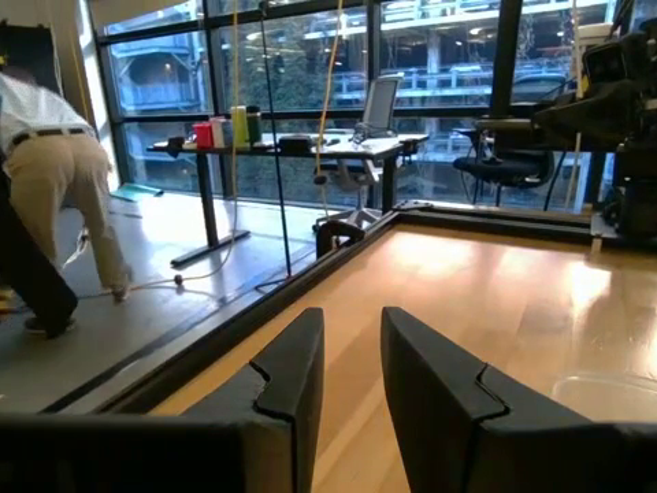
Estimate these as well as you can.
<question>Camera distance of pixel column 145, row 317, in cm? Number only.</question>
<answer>183.4</answer>
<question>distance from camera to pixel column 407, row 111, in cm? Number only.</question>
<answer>274.6</answer>
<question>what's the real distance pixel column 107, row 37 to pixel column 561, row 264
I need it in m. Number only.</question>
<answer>3.680</answer>
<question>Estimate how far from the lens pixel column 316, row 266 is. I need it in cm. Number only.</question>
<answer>58.1</answer>
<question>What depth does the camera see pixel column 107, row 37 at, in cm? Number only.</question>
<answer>325.2</answer>
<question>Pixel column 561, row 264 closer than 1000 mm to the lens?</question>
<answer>yes</answer>
